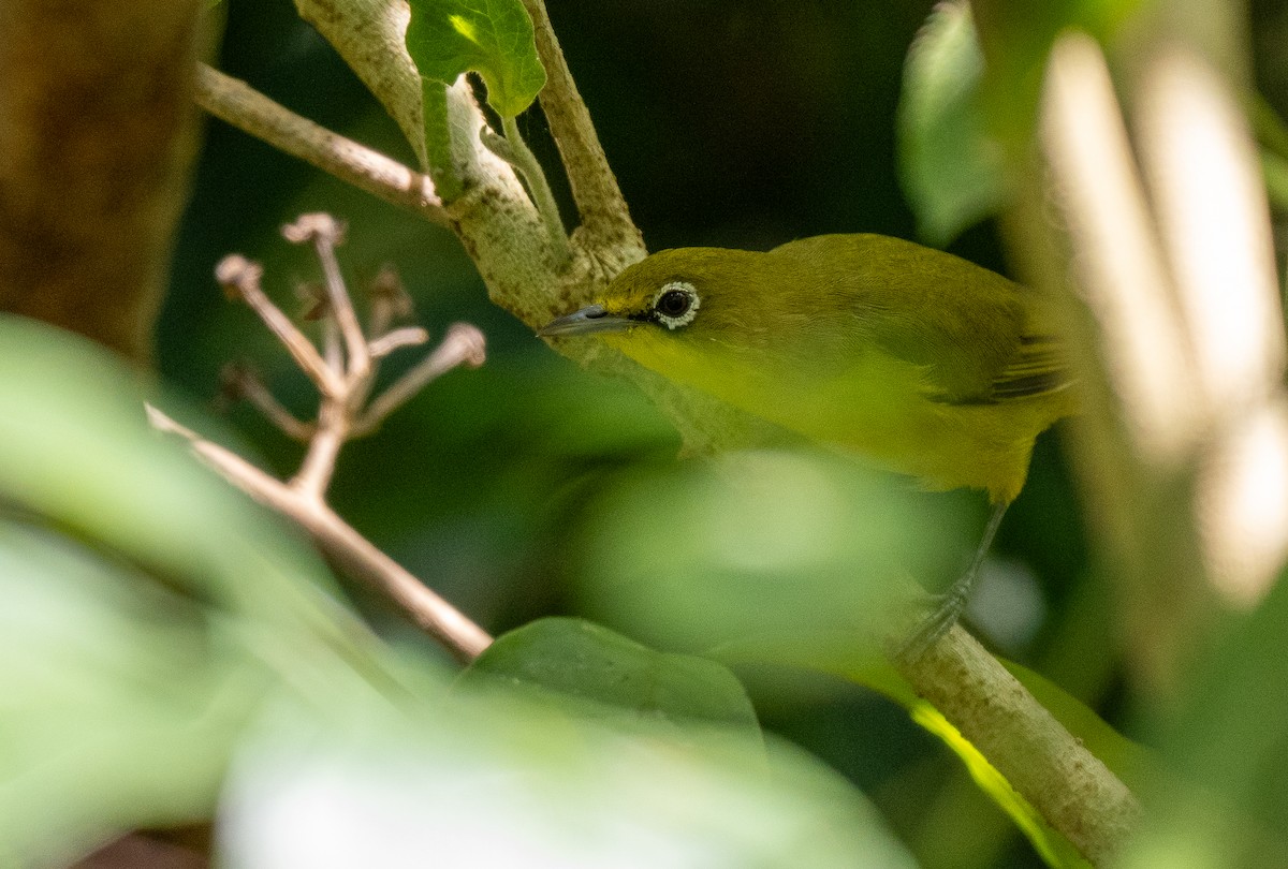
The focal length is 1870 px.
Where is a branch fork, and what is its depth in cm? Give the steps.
Position in the image: (340, 414)
Edges: (290, 225), (459, 658)
Size in the image = sqrt((459 - 290)^2 + (658 - 225)^2) = 465 px
True size: about 7.7 cm
Distance from the camera = focal length * true size / size in the image = 1870 * 7.7 / 465 = 31.0 cm
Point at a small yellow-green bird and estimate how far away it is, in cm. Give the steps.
Position in the image: (855, 358)
Edges: (608, 284), (1068, 412)
Size in the image = sqrt((1068 - 608)^2 + (412 - 284)^2) = 477 px
True size: about 8.2 cm
Distance from the camera = focal length * true size / size in the image = 1870 * 8.2 / 477 = 32.1 cm
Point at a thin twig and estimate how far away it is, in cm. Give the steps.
Position in the image: (340, 543)
Edges: (149, 404), (482, 649)
Size in the image = sqrt((482 - 149)^2 + (649 - 404)^2) = 413 px
True size: about 6.6 cm
Distance from the camera = focal length * true size / size in the image = 1870 * 6.6 / 413 = 29.9 cm
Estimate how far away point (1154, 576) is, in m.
0.25
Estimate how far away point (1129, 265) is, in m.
0.26
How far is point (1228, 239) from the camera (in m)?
0.26
